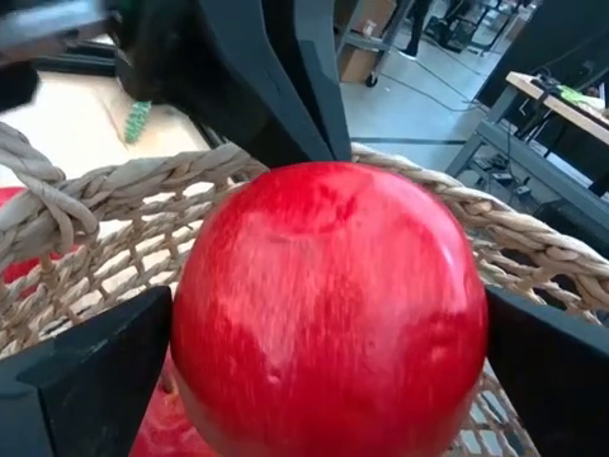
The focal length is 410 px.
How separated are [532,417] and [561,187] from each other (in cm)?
254.6

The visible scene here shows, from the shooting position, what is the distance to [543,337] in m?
0.08

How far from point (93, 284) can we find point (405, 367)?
0.21 m

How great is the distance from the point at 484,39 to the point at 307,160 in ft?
22.68

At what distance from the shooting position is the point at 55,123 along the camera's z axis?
47.1 centimetres

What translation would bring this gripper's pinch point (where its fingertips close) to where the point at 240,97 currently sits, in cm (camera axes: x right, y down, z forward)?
(-2.3, -5.7, 0.9)

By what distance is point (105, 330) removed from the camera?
0.07m

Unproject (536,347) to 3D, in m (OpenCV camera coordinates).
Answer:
(0.047, 0.024, 0.086)

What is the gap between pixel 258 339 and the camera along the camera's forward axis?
0.08 meters

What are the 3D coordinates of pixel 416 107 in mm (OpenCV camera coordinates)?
(1015, -1104, 3799)

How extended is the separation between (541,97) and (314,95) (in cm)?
229.4

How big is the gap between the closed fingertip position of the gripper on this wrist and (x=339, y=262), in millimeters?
27

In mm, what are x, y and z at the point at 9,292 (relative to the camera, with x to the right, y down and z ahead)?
(-118, 26, 156)

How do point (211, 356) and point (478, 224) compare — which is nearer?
point (211, 356)

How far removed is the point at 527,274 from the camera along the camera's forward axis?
0.662ft

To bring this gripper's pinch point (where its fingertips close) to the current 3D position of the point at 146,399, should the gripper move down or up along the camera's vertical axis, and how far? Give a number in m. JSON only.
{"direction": "down", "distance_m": 0.019}

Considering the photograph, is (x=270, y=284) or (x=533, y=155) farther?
(x=533, y=155)

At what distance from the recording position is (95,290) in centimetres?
24.2

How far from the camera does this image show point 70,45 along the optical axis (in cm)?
10.6

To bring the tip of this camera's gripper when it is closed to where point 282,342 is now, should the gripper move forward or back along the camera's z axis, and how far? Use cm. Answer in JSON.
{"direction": "back", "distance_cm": 2.8}

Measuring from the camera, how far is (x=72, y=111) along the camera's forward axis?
50.2 centimetres

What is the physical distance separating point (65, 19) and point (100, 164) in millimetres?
394

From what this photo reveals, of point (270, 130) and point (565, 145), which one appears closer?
point (270, 130)

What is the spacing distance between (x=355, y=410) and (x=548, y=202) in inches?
101.31

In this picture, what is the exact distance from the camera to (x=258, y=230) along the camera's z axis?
0.300ft

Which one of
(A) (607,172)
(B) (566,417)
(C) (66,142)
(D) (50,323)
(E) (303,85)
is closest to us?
(B) (566,417)

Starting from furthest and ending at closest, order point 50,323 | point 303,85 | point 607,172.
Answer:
point 607,172 > point 50,323 > point 303,85
